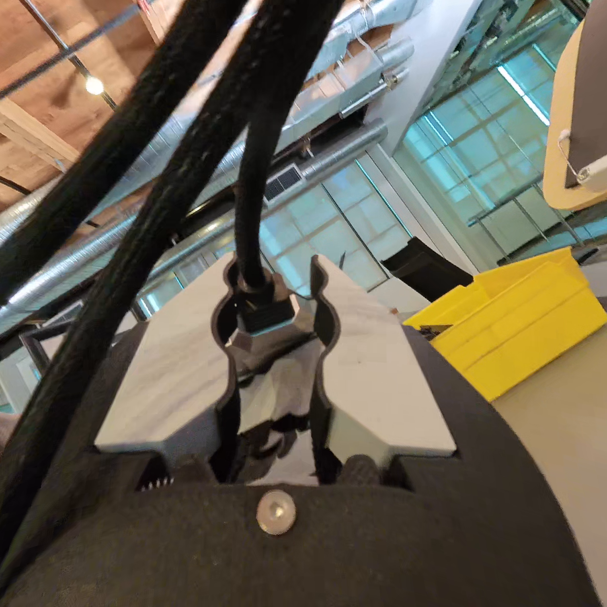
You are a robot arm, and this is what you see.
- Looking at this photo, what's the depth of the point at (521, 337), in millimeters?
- ~422 millimeters.
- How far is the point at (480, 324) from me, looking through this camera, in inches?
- ~16.4 inches.
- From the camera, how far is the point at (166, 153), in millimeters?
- ~2683 millimeters.
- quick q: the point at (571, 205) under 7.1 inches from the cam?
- No.
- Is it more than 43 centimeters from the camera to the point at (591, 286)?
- Yes.
